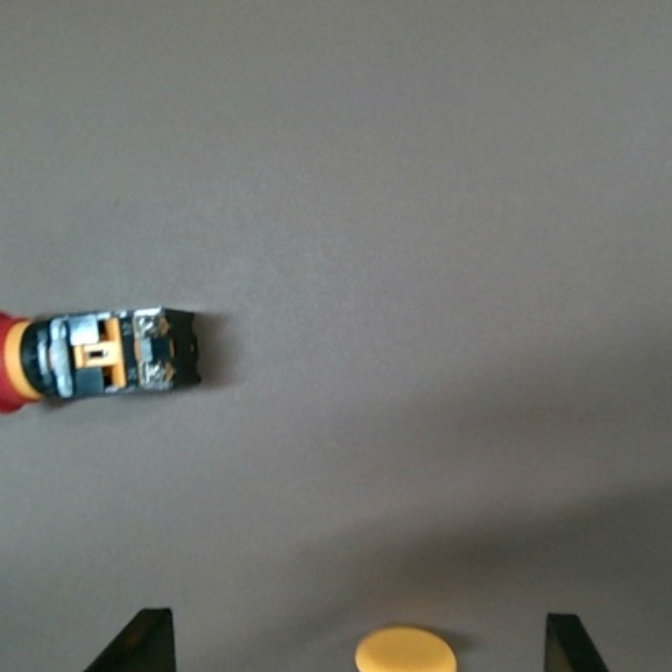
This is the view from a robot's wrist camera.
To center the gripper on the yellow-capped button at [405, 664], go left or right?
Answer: right
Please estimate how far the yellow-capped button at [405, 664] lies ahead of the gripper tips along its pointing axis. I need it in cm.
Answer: about 7.4 centimeters
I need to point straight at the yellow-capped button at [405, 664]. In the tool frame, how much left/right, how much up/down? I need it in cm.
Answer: right by 1.0 centimeters, down by 5.2 centimeters
